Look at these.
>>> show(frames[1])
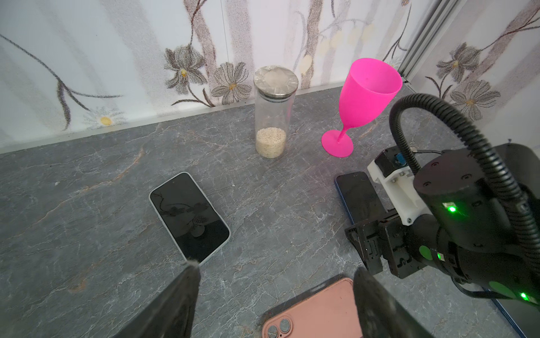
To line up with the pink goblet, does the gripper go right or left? right
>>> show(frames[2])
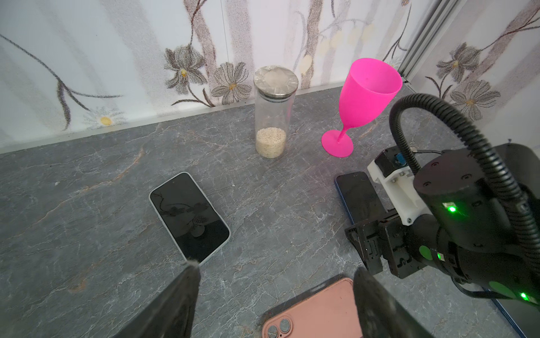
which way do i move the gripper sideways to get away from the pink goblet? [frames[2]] left
